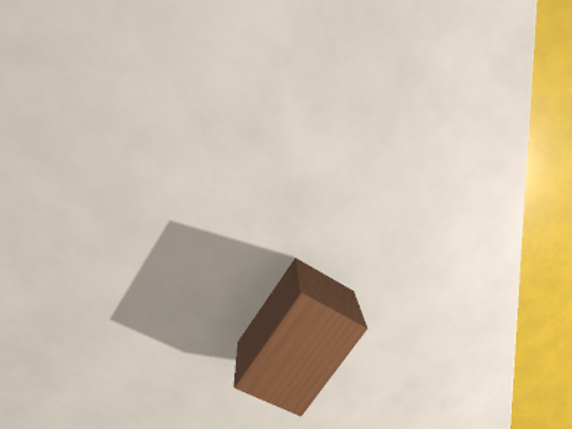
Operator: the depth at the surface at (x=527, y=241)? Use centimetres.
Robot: 123.4
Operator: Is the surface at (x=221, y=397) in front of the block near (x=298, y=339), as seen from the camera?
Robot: nope
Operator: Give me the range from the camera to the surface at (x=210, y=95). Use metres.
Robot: 0.365
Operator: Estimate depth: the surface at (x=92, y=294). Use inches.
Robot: 15.9
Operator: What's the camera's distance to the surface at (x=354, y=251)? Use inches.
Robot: 15.8
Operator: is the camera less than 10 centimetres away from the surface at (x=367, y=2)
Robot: nope
